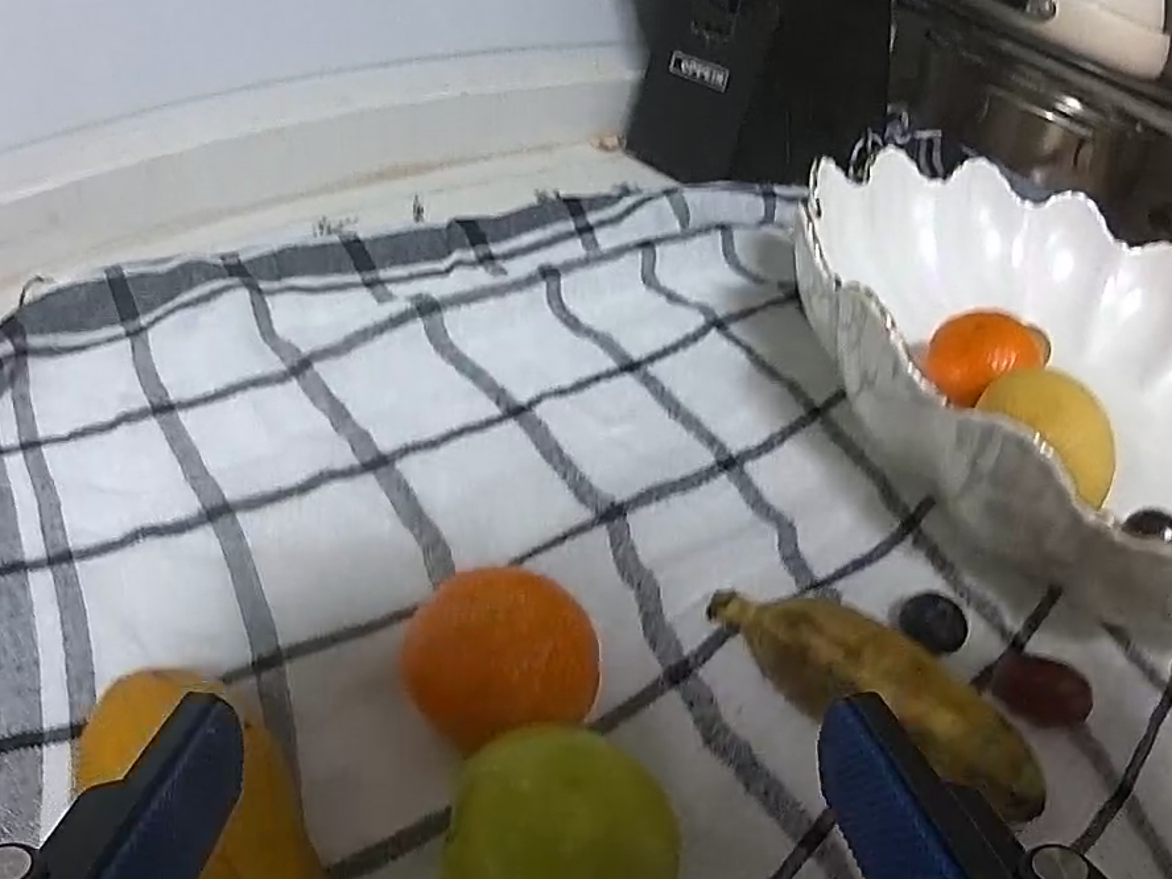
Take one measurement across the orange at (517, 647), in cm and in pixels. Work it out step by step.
True span ≈ 4.4 cm
Edge pixels: (403, 680), (592, 626)
Apparent span = sqrt((592 - 403)^2 + (680 - 626)^2) = 197 px
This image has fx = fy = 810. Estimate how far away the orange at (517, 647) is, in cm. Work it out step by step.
Distance from the camera = focal length * true span / apparent span = 810 * 4.4 / 197 = 18.1 cm
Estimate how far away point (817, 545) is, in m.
0.245
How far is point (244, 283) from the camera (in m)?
0.319
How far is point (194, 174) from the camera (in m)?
0.359
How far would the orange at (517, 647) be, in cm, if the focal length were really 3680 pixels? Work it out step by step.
Distance from the camera = focal length * true span / apparent span = 3680 * 4.4 / 197 = 82.2 cm
